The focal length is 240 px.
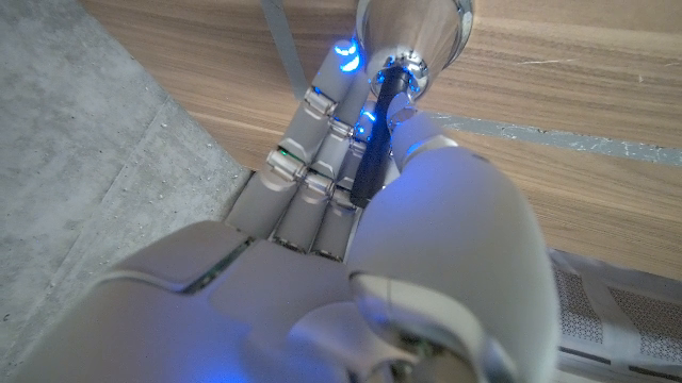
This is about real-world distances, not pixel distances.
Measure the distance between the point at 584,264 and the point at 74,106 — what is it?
0.742 meters

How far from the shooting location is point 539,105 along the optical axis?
18.5cm

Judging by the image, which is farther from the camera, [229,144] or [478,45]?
[229,144]

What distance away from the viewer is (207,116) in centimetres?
36.9

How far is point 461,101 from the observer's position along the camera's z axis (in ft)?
0.667

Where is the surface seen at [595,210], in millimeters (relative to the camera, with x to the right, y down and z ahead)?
(296, 11, 280)

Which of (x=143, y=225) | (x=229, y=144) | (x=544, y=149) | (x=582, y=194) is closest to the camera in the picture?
(x=544, y=149)

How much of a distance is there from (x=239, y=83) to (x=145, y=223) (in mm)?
256

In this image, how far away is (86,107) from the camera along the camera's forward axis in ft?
0.879

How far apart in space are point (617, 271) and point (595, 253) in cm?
6.3

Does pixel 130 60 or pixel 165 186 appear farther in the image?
pixel 165 186

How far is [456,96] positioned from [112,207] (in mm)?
429

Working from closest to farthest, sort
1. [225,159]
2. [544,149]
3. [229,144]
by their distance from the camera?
1. [544,149]
2. [229,144]
3. [225,159]

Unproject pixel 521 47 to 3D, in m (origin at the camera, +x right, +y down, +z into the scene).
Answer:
(0.114, -0.091, 0.153)

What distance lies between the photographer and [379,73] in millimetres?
138

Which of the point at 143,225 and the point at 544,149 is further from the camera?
the point at 143,225

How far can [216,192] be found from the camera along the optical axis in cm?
48.3

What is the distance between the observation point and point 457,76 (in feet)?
0.605

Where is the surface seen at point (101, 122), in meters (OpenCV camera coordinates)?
(-0.292, -0.085, 0.284)

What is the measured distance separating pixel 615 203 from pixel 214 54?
0.454 m

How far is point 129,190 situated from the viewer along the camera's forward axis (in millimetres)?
329

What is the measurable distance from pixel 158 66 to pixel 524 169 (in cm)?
44.5

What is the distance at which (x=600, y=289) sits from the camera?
1.230 feet
